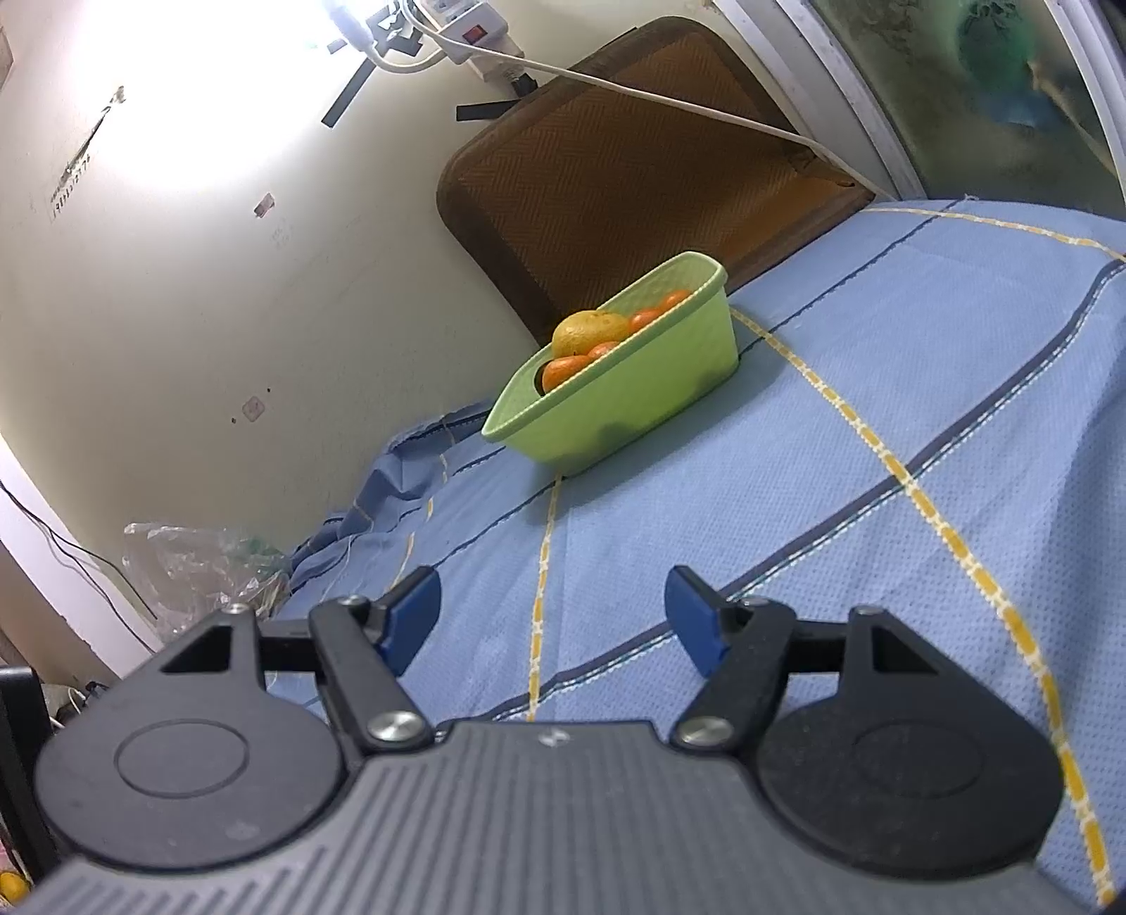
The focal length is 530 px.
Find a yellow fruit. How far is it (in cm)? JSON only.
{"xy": [589, 330], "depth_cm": 37.1}
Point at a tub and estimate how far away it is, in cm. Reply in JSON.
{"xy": [633, 393], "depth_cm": 28.2}
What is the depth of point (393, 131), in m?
0.486
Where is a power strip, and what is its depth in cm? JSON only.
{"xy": [464, 22], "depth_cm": 38.5}
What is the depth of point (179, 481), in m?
0.657
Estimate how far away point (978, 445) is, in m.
0.127
